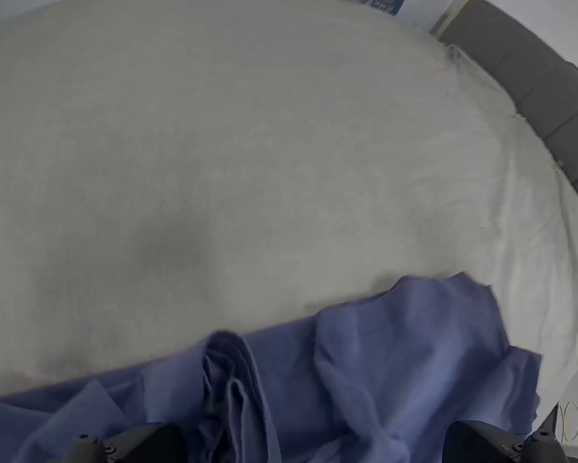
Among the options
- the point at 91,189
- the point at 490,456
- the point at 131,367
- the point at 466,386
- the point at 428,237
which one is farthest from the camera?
the point at 428,237

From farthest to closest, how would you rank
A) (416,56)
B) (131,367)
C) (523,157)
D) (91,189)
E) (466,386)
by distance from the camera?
(416,56) → (523,157) → (91,189) → (466,386) → (131,367)

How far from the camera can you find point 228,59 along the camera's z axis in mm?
303

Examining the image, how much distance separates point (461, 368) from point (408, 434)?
0.07 metres

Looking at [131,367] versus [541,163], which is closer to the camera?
[131,367]

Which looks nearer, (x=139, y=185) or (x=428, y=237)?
(x=139, y=185)

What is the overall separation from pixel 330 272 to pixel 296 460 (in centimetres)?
12.4

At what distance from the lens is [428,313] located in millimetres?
165

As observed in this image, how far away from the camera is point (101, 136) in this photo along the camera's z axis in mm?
197

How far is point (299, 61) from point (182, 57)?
150 millimetres

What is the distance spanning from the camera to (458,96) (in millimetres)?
512

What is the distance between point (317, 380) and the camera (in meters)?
0.14

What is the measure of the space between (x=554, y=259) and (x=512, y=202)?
0.450 ft

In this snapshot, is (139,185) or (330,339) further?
(139,185)

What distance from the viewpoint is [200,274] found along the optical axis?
0.545 ft

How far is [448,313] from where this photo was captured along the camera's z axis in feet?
0.56

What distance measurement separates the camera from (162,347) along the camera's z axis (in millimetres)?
137

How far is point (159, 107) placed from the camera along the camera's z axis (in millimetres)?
230

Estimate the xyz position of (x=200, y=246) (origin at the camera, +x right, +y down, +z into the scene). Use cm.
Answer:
(-5.6, 0.8, 17.6)

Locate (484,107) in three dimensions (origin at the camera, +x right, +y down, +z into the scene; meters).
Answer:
(0.466, -0.339, 0.558)

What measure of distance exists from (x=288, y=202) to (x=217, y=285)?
0.08 meters

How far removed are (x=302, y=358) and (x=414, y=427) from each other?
0.08 m

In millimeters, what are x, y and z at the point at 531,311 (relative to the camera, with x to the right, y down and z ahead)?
(303, 84, 255)
